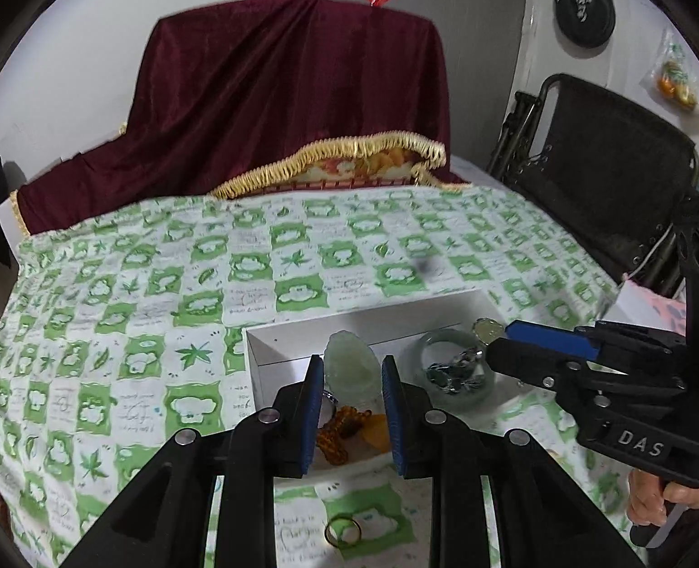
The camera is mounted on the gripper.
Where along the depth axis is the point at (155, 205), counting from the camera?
299 mm

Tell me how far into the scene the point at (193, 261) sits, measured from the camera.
266 mm

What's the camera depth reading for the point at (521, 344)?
117 mm

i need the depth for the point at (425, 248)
317 mm

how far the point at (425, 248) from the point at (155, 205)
357 mm

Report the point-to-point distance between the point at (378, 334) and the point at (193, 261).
209 mm

